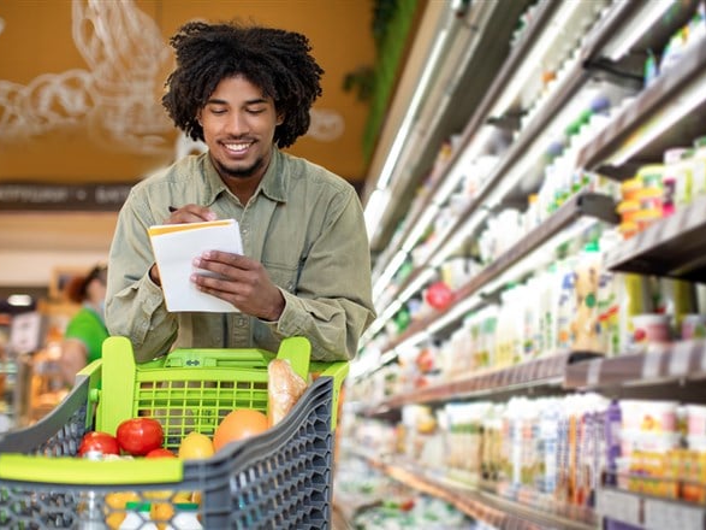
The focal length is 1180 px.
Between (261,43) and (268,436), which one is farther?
(261,43)

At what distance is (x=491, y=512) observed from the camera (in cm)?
389

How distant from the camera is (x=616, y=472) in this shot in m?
2.29

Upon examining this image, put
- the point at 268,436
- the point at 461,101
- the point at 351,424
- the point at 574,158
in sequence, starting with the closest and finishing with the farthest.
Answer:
the point at 268,436 < the point at 574,158 < the point at 461,101 < the point at 351,424

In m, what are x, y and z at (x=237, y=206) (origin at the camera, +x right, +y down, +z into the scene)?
(-0.22, -0.11, 2.20)

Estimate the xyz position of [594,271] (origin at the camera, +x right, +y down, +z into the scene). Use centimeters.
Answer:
(65, 2, 317)

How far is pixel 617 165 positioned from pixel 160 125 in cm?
342

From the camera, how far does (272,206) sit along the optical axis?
2181mm

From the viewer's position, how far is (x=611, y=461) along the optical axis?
2.66m

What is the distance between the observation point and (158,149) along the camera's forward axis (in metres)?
7.05

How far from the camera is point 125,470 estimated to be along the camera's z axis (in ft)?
4.64

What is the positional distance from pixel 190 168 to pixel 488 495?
259 centimetres

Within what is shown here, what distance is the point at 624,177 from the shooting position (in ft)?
9.74

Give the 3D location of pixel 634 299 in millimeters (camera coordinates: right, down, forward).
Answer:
(651, 79, 2724)

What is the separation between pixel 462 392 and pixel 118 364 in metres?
2.95

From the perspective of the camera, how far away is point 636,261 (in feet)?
8.38

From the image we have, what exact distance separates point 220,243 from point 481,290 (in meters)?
3.06

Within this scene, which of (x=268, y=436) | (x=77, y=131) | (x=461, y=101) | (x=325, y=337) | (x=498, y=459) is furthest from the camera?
(x=77, y=131)

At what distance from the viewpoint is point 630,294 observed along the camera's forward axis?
2.74m

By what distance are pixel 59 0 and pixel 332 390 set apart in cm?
143

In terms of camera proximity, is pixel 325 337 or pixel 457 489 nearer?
pixel 325 337

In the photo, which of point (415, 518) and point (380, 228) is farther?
point (380, 228)

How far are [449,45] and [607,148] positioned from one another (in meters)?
2.33
